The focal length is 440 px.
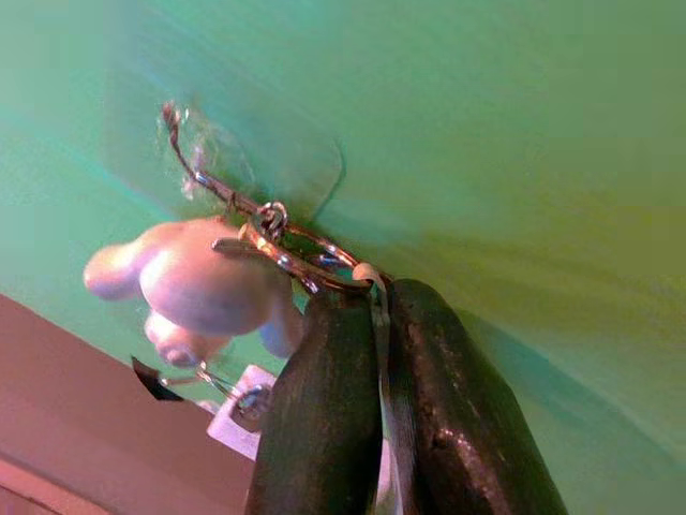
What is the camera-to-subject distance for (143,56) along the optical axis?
83mm

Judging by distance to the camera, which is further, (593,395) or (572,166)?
(593,395)

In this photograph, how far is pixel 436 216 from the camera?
85 mm

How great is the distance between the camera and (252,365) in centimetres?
14.0

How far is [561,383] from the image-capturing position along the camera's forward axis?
3.98 inches

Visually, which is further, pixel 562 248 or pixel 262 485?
pixel 562 248

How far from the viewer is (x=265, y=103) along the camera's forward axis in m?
0.081

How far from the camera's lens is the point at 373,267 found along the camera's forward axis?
0.307ft

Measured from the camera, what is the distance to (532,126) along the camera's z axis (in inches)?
2.69

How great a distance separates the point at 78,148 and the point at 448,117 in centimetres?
9.2

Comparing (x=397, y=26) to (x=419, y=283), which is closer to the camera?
(x=397, y=26)

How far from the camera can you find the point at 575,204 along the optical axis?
74mm

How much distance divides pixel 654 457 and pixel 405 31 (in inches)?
4.48

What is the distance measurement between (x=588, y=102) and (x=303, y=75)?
0.150 ft

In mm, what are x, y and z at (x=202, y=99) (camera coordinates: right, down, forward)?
(-28, -30, 86)

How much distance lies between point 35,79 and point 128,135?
0.086 ft

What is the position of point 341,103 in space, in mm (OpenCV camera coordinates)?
(0, -26, 76)
